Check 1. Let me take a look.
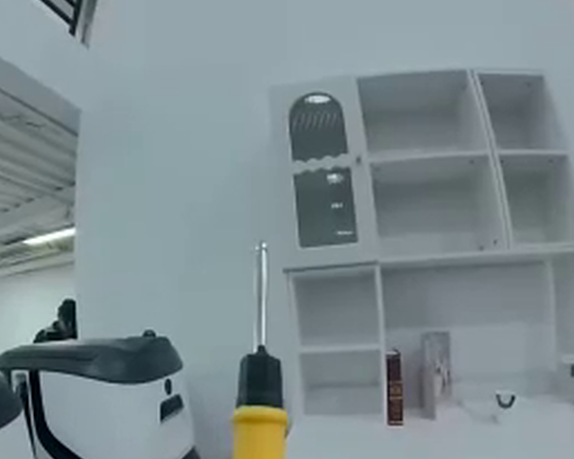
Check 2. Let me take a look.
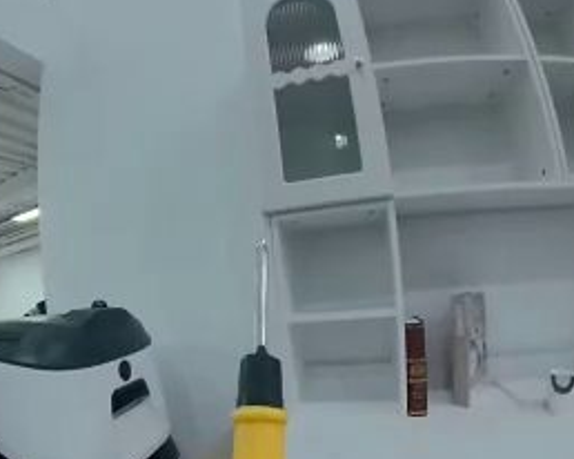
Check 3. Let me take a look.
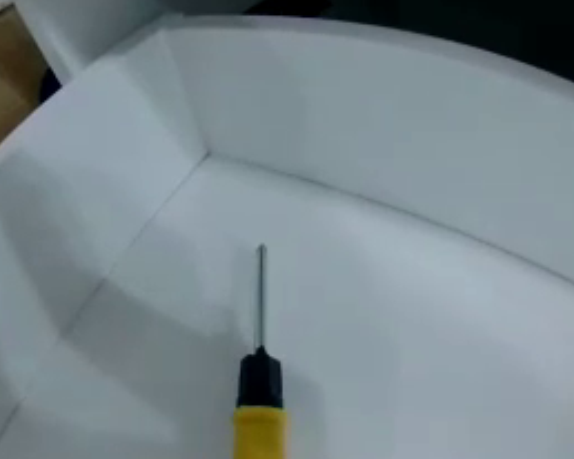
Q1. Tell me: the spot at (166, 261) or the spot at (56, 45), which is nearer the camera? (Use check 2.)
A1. The spot at (166, 261)

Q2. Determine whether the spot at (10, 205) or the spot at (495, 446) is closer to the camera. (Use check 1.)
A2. The spot at (495, 446)

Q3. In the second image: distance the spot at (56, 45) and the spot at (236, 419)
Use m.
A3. 2.09 m

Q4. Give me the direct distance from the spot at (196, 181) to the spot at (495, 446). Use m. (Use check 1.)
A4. 1.46 m

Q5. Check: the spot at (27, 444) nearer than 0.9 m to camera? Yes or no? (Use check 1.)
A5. Yes

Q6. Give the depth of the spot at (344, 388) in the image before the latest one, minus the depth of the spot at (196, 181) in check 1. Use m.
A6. -0.60 m

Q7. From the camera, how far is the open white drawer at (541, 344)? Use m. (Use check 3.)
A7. 0.13 m

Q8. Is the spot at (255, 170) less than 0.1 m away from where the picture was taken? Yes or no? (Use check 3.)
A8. No

